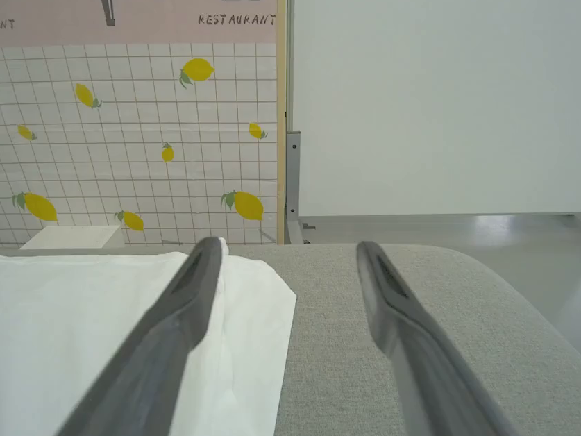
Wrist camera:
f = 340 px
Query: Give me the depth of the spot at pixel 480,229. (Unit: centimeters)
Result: Maybe 129.0 centimeters.
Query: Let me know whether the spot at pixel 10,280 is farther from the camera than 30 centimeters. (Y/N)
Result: Y.
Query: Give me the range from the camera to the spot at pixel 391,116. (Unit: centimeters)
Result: The spot at pixel 391,116 sits about 102.2 centimeters away.
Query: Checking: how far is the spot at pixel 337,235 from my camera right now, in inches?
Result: Close to 47.2 inches.
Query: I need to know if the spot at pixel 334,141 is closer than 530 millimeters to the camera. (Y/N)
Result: N.
